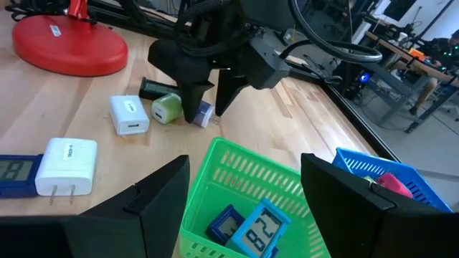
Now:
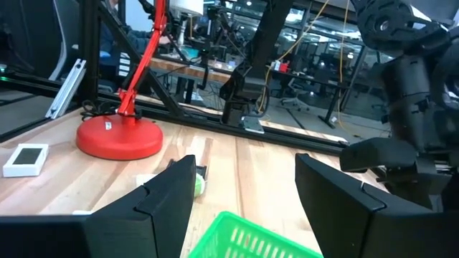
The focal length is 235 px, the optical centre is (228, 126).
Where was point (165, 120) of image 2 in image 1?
[124, 27]
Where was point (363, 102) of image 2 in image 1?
[317, 20]
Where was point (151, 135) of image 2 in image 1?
[114, 47]
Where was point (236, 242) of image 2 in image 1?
[226, 163]
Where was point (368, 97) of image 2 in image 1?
[322, 15]
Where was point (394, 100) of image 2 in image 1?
moved
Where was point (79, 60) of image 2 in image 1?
out of view
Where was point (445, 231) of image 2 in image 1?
on the gripper
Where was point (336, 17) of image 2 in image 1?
out of view
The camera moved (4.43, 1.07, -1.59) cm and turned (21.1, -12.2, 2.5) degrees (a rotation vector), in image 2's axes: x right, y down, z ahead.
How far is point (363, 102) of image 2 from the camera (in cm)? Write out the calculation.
Same point in image 1: (317, 20)
Lens distortion: small
With the camera's turn undone = (317, 20) rotated by (-21.1, 12.2, -2.5) degrees = (365, 103)
Shift in x = 365 - 363 = 2 px, too small to triangulate
Depth: about 477.4 cm
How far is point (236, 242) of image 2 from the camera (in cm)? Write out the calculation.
Same point in image 1: (226, 163)
Lens distortion: small
With the camera's turn undone = (226, 163) rotated by (-21.1, 12.2, -2.5) degrees = (285, 263)
Shift in x = 285 - 236 = 49 px
Pixels from centre = 285 - 228 = 57 px
Depth = (focal length * move right - pixels from centre * move ahead) / shift = (235 * 4.43 - 57 * (-1.59)) / 49 = (1041.05 - (-90.63)) / 49 = 1131.68 / 49 = 23.1 cm
